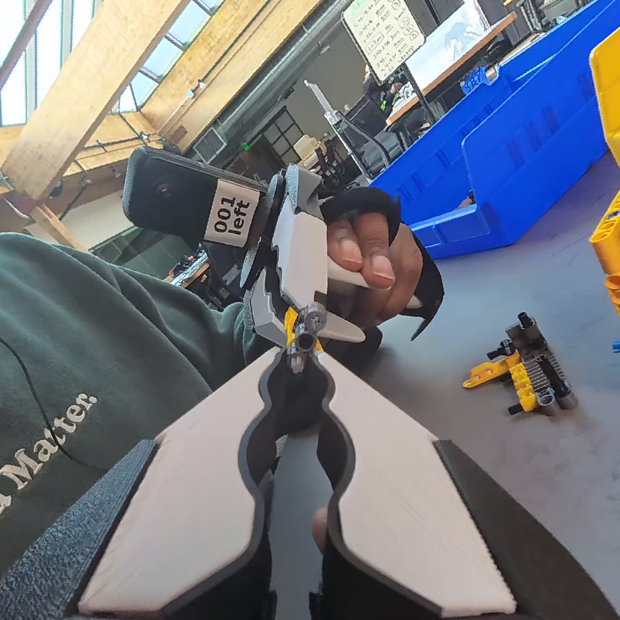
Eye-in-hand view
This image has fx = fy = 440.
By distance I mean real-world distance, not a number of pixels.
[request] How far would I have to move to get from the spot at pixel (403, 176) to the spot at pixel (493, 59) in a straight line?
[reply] The distance is about 101.1 in.
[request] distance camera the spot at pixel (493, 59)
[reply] 107.3 in or so.
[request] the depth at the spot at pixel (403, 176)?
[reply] Roughly 23.5 in.
